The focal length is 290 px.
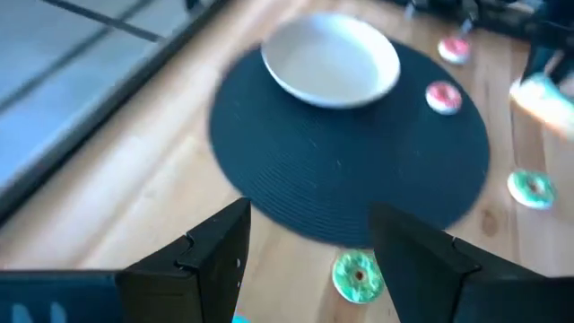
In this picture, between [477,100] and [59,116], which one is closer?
[477,100]

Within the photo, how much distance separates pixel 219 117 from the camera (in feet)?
1.252

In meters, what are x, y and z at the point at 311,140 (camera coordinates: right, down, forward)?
(0.029, -0.031, 0.373)

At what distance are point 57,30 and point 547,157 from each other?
2.348 meters

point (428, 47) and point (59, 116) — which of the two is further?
point (59, 116)

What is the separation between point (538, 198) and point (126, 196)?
0.470 meters

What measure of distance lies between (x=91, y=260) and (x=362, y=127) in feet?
1.125

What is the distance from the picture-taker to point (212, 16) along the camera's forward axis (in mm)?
501

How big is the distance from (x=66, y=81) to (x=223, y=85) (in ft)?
5.218

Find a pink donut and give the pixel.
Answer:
(441, 95)

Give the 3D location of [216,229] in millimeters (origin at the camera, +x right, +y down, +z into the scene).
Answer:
(-19, 17, 77)

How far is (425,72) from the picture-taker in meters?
0.462

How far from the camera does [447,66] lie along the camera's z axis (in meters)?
0.480

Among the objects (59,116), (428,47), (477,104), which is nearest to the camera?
(477,104)

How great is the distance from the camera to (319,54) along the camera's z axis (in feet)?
1.516

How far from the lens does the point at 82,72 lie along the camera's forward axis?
156.8 centimetres

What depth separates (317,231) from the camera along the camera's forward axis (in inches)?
12.14

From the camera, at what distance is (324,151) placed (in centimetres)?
36.5
